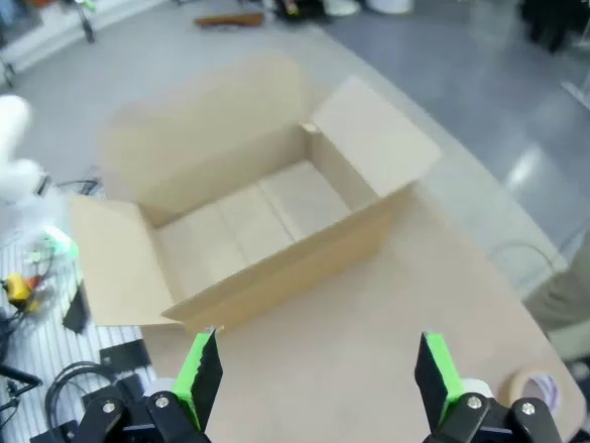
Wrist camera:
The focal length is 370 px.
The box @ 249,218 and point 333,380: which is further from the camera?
The box @ 249,218.

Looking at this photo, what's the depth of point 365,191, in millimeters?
~602 millimeters.

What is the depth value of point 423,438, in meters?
~0.45 meters.

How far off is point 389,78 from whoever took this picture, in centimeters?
~236 centimeters.

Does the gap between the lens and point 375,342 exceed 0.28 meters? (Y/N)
Y.

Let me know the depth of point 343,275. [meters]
~0.61 meters.

